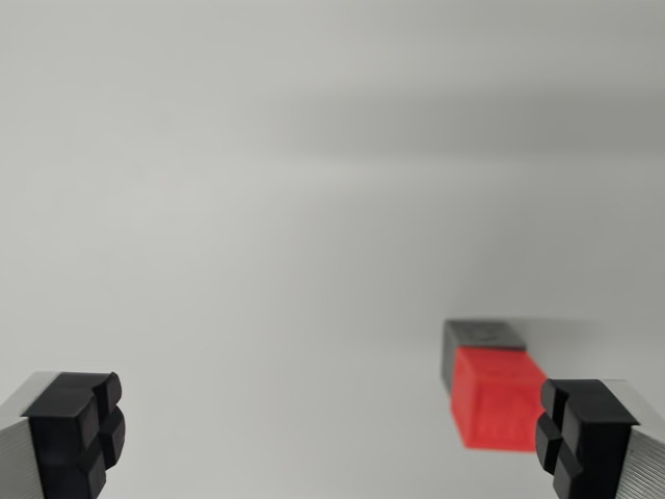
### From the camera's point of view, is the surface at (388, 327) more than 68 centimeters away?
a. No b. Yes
a

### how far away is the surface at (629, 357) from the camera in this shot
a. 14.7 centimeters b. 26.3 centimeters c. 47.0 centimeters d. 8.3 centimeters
c

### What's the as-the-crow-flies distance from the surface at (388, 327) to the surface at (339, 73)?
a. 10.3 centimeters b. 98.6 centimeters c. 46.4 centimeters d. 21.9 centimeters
d

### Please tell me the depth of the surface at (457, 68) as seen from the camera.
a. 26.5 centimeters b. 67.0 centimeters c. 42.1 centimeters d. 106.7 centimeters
c

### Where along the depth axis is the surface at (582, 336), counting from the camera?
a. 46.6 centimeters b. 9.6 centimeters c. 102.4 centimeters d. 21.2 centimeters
a

